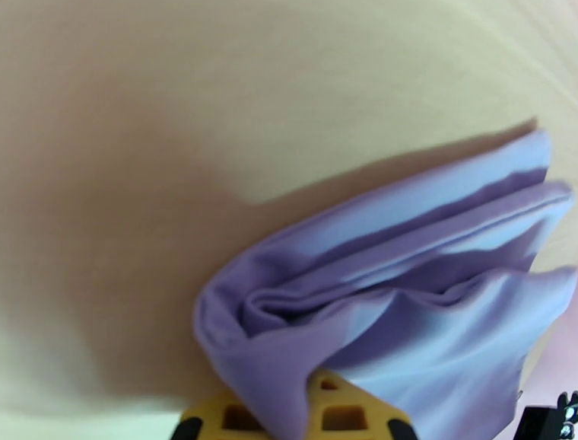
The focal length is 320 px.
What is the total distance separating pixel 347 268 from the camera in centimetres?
8.1

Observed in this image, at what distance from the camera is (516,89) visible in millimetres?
108

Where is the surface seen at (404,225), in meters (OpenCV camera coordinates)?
(0.034, 0.002, 0.089)

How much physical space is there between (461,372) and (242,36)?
0.574 ft

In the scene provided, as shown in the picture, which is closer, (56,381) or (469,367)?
(56,381)

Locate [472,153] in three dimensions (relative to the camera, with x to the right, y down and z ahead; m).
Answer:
(0.068, -0.025, 0.102)

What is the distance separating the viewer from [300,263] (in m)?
0.078

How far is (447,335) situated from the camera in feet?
0.340

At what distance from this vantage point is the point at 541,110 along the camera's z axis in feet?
0.415

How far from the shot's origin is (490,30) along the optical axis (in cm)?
9.1

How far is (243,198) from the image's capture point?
0.070m

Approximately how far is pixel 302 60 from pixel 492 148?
0.091m

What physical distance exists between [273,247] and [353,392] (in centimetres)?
4.3

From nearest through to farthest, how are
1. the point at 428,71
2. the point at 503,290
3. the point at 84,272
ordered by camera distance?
the point at 84,272, the point at 428,71, the point at 503,290

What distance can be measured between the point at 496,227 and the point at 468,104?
0.049 metres

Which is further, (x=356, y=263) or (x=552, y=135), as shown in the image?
(x=552, y=135)

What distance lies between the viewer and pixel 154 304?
68 mm

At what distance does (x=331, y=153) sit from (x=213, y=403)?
0.068 meters

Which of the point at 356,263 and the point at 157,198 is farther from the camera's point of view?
the point at 356,263

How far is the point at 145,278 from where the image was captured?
65 millimetres

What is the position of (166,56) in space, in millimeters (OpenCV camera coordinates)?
(-24, -32, 53)

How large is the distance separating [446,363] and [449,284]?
46mm

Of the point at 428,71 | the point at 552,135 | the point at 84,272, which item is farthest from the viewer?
the point at 552,135
